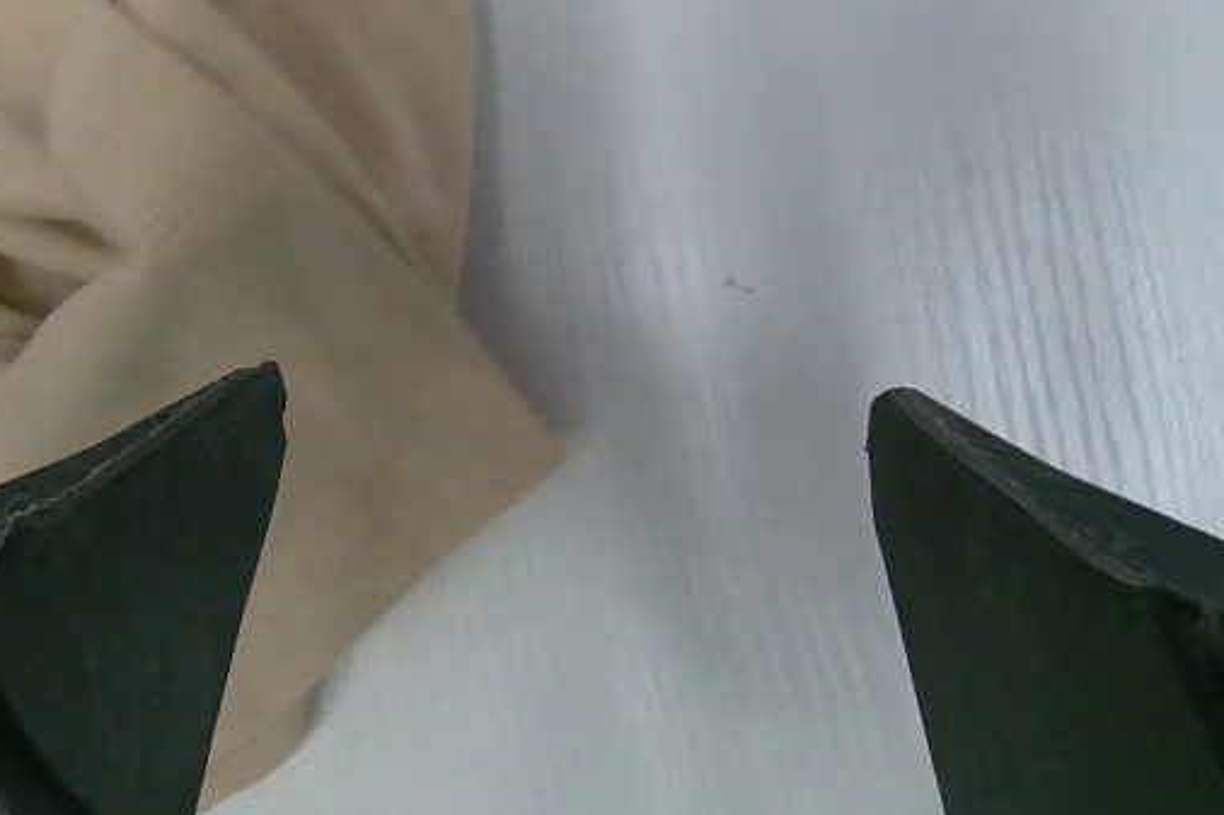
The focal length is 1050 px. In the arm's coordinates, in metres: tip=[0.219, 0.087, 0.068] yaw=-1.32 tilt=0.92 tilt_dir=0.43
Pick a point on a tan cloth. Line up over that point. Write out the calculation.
Tan cloth: pixel (18, 129)
Where the gripper would land: (643, 379)
Error right in the picture ≈ -0.127 m
Error up in the picture ≈ 0.050 m
Picture right, in the arm's axes = (cos(yaw), sin(yaw)) = (cos(-1.32), sin(-1.32)) = (0.248, -0.969)
Picture up, in the arm's axes = (-sin(yaw), cos(yaw)) = (0.969, 0.248)
Move = error right * picture right + error up * picture up = -0.127 * (0.248, -0.969) + 0.050 * (0.969, 0.248) = (0.017, 0.135) m
Target = tip + move = (0.219, 0.087) + (0.017, 0.135) = (0.236, 0.222) m
Distance to move = sqrt(0.017^2 + 0.135^2) = 0.136 m
Already lined up (within 0.02 m)? 0.136 >= 0.02, so no
